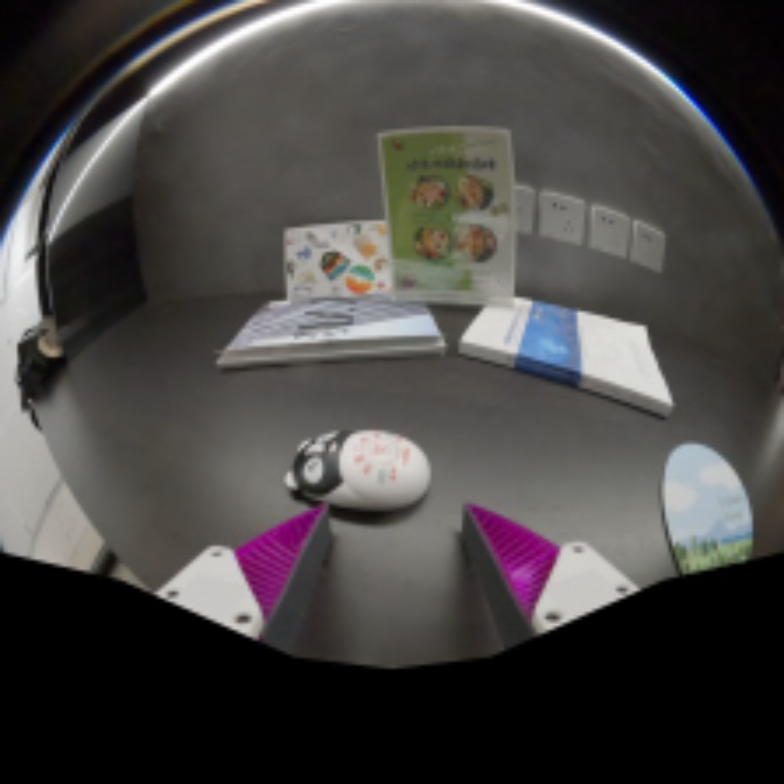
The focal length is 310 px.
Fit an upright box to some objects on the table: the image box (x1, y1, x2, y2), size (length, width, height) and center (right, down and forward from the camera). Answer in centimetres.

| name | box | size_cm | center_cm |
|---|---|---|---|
| white computer mouse | [284, 430, 430, 511] | [10.1, 4.8, 3.5] | [-2.5, 5.9, 21.0] |

